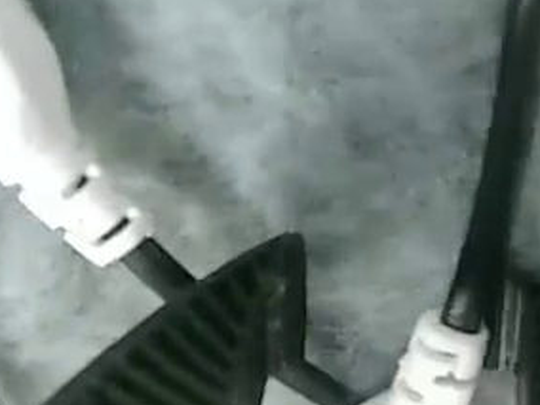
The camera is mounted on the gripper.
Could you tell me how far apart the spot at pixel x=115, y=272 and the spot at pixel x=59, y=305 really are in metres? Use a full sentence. In the real scene, the spot at pixel x=115, y=272 and the spot at pixel x=59, y=305 are separated by 0.011 metres, point to point.
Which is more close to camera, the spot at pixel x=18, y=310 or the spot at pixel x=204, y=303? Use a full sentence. Comparing the spot at pixel x=18, y=310 with the spot at pixel x=204, y=303, the nearer to the camera is the spot at pixel x=204, y=303.
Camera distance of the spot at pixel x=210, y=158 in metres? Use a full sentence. Measured from the camera, the spot at pixel x=210, y=158 is 0.116 metres away.
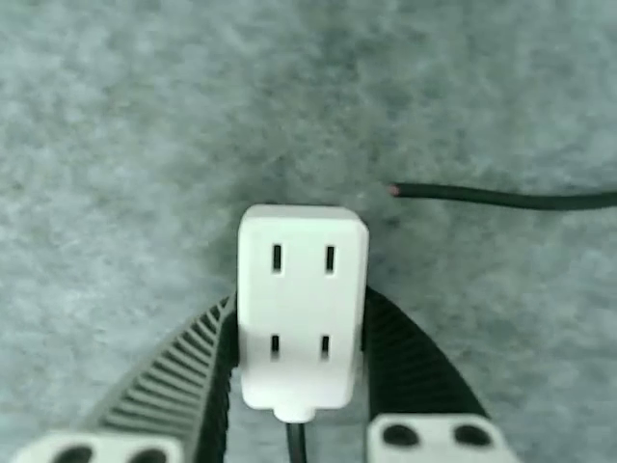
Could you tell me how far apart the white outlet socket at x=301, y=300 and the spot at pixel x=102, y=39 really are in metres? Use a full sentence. In the real scene, the white outlet socket at x=301, y=300 and the spot at pixel x=102, y=39 are separated by 0.075 metres, point to point.
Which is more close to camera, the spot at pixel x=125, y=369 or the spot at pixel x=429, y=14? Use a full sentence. Comparing the spot at pixel x=125, y=369 with the spot at pixel x=429, y=14, the nearer to the camera is the spot at pixel x=429, y=14.
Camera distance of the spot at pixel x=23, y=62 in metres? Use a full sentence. Measured from the camera, the spot at pixel x=23, y=62 is 0.100 metres away.
